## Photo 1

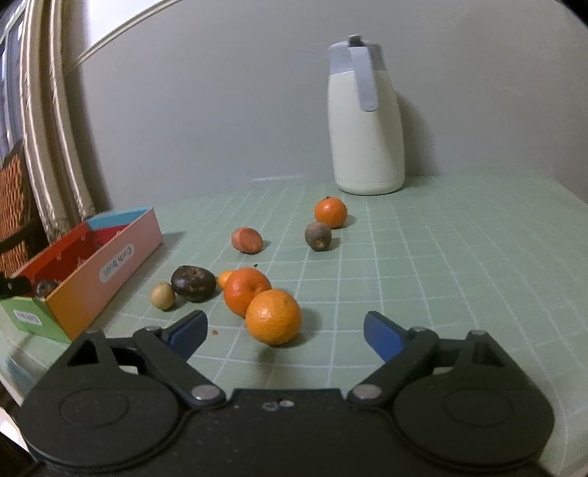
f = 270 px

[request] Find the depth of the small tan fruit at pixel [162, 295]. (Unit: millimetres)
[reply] approximately 235 mm
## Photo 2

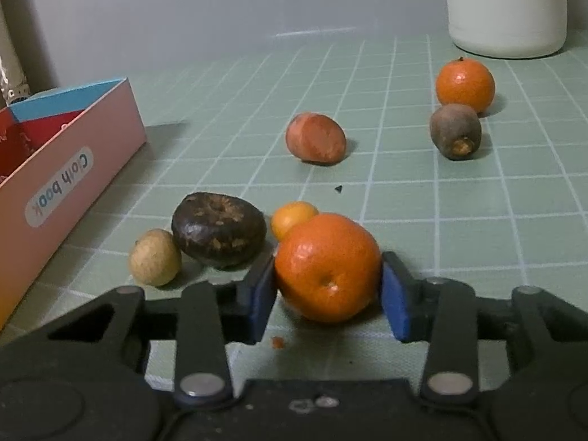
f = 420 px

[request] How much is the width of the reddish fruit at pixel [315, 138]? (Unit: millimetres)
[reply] approximately 39 mm
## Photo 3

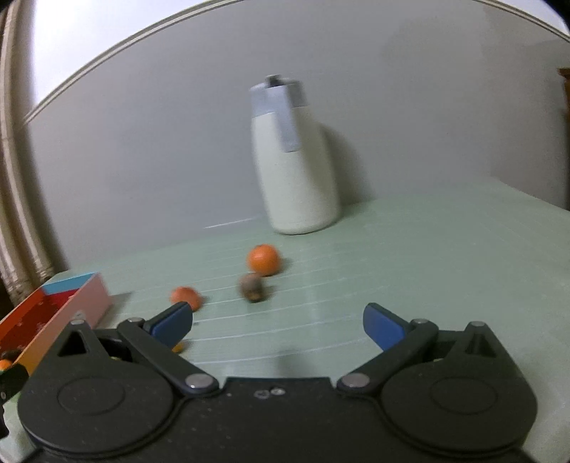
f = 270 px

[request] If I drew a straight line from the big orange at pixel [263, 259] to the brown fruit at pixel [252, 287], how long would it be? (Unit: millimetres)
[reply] approximately 56 mm
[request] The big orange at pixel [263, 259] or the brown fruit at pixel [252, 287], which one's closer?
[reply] the brown fruit
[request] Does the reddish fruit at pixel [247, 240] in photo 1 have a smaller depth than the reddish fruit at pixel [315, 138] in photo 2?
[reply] no
